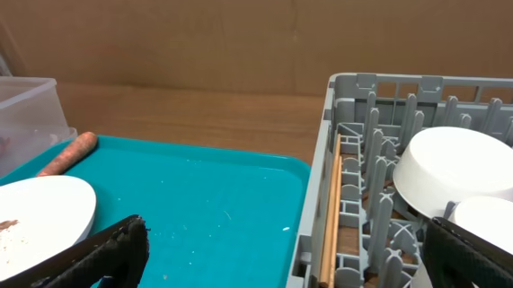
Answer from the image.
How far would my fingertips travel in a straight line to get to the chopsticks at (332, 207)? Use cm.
Estimated at 20.2 centimeters.
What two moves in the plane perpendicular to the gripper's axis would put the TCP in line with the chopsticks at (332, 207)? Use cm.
You'd move 4.6 centimeters to the right and 12.1 centimeters down.
